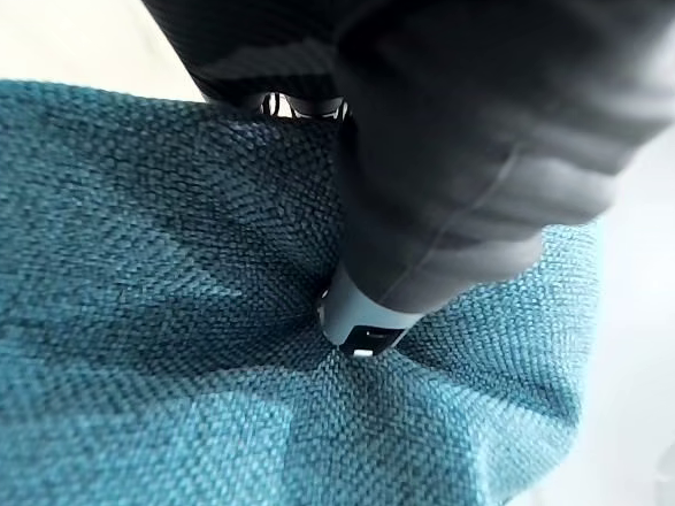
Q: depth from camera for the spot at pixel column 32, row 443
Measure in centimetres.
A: 7.2
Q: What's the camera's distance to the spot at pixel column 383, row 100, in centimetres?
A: 5.3
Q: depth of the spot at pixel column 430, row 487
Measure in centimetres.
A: 7.9
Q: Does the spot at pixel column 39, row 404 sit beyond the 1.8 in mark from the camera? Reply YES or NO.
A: YES
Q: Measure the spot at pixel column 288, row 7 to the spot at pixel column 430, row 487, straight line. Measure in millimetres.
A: 102
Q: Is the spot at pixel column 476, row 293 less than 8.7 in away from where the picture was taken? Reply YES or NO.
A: YES
